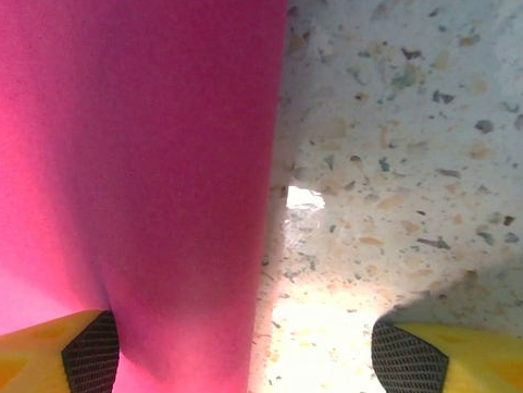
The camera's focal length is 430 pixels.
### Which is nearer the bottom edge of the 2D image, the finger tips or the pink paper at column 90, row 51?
the finger tips

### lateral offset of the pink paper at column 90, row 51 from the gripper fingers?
left: 2.8 cm

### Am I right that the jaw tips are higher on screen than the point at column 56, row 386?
yes

